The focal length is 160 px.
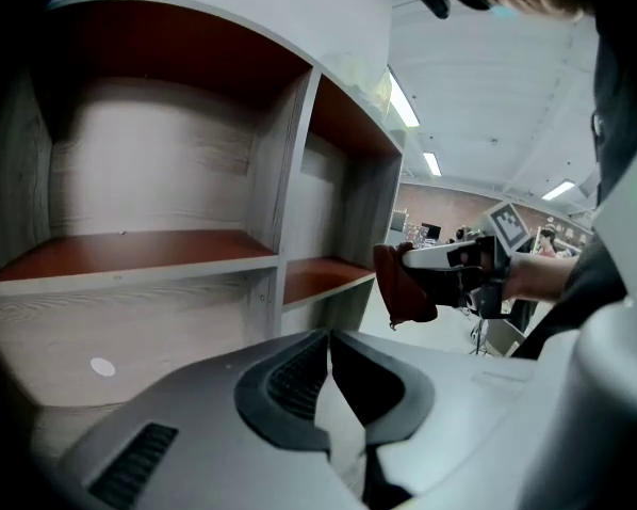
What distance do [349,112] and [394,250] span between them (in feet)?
0.696

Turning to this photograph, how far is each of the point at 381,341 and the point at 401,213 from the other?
2.572 m

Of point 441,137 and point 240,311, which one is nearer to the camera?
point 240,311

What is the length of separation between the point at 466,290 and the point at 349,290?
0.925 ft

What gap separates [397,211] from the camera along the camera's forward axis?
2.275m

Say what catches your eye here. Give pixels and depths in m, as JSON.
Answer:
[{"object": "cloth", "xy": [403, 288], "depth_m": 0.199}]

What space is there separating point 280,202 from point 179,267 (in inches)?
4.26

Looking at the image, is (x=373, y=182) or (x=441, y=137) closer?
(x=373, y=182)

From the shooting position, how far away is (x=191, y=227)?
0.648ft

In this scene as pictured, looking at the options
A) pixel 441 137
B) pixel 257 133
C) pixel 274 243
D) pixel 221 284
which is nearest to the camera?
pixel 274 243

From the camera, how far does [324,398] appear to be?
0.307m

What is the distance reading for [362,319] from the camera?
404mm

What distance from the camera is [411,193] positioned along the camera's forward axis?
4.353 metres

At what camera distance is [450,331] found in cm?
161.2

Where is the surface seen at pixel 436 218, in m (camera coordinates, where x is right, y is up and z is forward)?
(3.355, 1.047, 3.891)

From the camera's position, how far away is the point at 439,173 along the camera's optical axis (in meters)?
3.121

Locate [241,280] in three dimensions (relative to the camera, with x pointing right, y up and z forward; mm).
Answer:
(-140, -45, 275)

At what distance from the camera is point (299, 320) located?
43.2 cm
